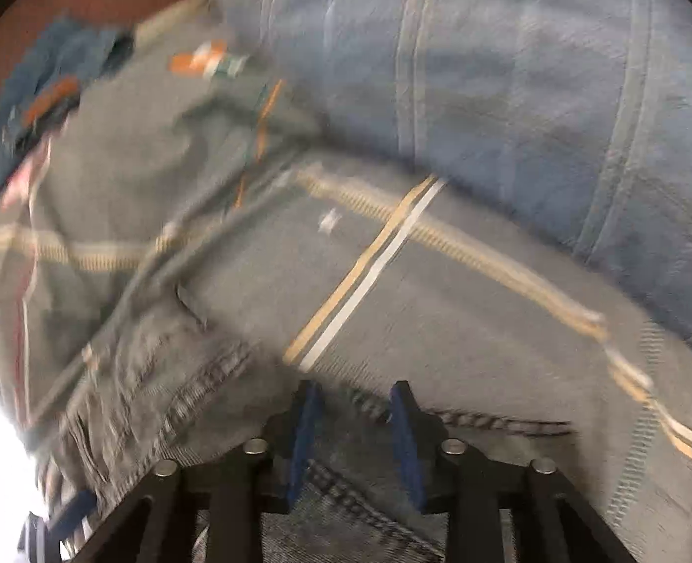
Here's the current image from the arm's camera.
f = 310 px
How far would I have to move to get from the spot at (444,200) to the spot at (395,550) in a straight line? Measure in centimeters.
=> 22.5 centimeters.
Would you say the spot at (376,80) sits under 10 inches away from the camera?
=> Yes.
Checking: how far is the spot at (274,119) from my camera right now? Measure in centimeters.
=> 26.1 centimeters.
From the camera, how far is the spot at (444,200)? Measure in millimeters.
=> 220 millimeters.
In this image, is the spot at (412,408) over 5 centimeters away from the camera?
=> Yes.
